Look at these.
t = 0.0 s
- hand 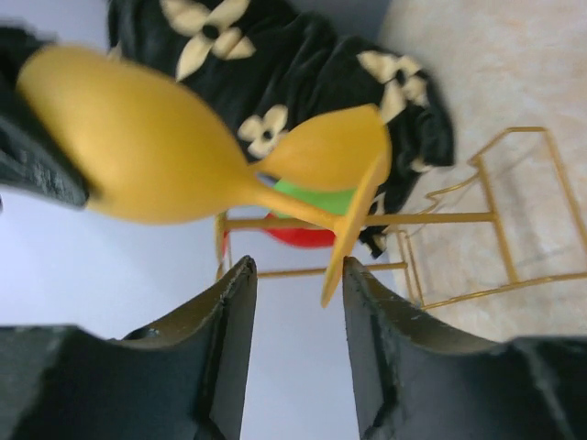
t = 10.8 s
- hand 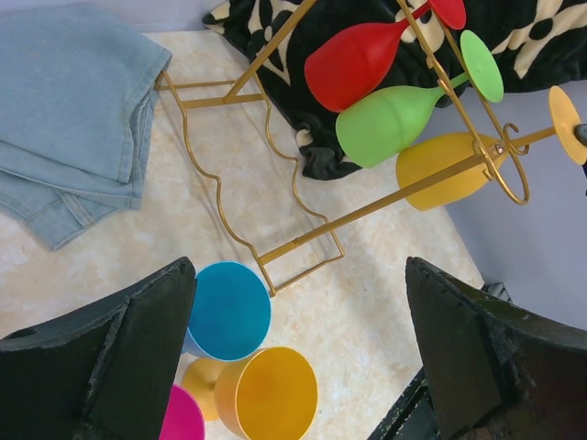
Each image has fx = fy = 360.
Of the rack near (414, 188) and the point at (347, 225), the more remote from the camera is the point at (347, 225).
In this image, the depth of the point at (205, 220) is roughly 50 centimeters.
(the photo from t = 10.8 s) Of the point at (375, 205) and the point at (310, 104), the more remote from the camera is the point at (310, 104).
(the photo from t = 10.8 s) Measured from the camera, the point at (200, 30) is 59 centimeters away.
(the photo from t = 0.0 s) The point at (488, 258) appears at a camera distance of 46 centimeters.
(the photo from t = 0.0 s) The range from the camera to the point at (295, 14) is 59 centimeters.
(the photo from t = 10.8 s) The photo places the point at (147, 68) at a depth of 47 centimeters.
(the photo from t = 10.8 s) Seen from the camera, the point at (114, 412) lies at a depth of 9 centimeters.
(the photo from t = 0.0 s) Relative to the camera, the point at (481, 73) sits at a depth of 45 centimeters.
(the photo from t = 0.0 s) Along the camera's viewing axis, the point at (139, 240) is 71 centimeters out.
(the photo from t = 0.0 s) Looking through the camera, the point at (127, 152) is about 15 centimeters away.
